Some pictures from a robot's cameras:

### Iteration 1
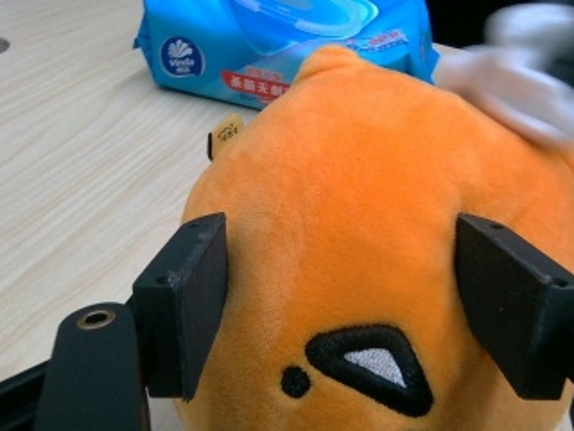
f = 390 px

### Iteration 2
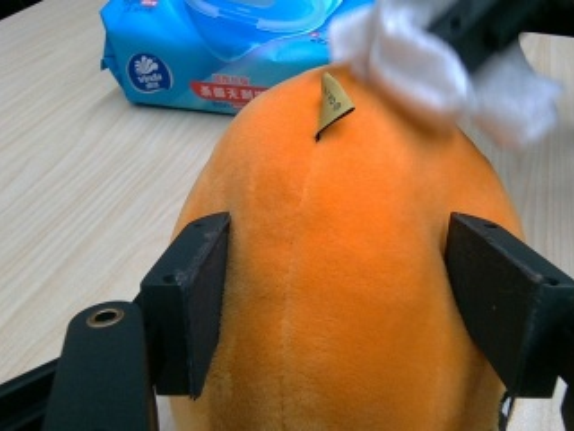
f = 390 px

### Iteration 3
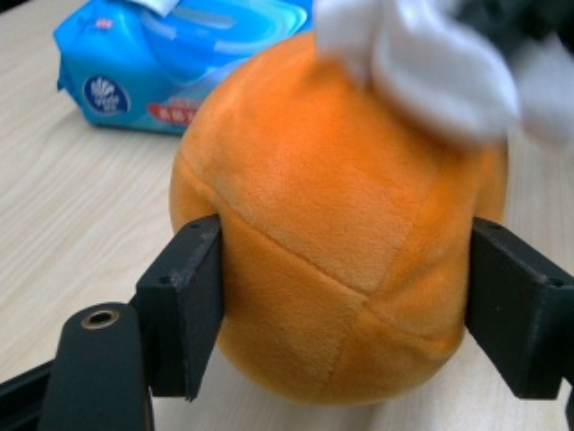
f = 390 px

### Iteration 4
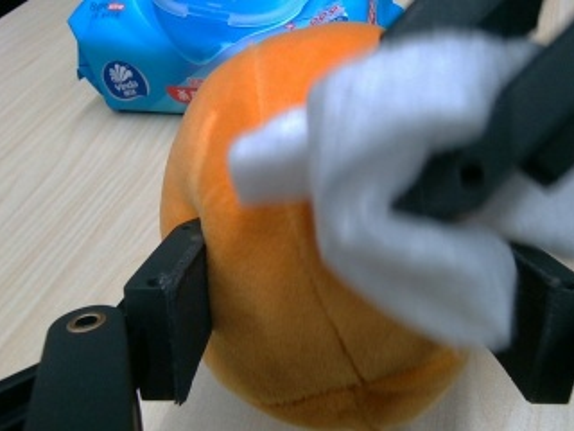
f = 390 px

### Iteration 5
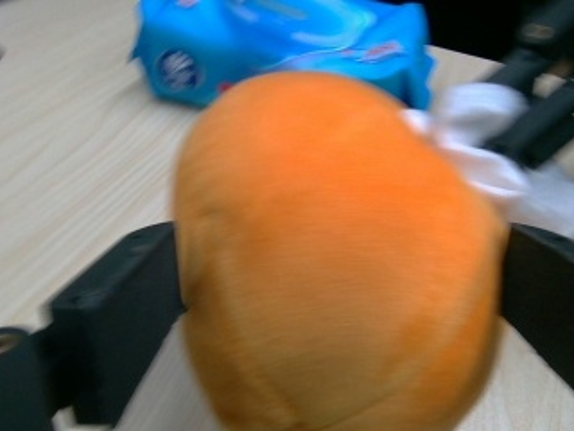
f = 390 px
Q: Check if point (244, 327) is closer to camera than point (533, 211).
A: Yes.
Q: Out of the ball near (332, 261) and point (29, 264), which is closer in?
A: ball near (332, 261)
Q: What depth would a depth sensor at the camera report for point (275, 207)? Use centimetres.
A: 8.2
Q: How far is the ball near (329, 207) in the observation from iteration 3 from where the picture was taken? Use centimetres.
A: 7.5
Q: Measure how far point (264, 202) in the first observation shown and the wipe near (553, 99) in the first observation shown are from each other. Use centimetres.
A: 8.8
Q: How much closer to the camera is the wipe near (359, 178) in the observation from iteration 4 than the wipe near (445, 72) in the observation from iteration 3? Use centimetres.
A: 2.1
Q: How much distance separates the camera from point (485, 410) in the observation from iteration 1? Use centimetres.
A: 8.1
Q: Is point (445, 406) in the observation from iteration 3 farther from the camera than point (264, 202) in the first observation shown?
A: Yes.
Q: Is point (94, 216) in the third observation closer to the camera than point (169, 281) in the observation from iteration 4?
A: No.
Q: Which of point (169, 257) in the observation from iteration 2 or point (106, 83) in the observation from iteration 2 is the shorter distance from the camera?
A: point (169, 257) in the observation from iteration 2
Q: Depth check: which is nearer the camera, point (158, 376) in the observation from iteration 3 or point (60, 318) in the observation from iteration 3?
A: point (158, 376) in the observation from iteration 3
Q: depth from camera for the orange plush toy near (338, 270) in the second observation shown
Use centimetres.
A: 7.7
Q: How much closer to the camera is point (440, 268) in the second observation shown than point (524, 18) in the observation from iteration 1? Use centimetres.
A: 2.9
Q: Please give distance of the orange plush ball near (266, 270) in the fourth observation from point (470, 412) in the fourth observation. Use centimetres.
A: 12.1
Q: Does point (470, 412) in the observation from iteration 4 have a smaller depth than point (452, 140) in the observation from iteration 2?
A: No.
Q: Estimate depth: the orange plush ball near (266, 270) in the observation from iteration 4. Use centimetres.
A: 7.4
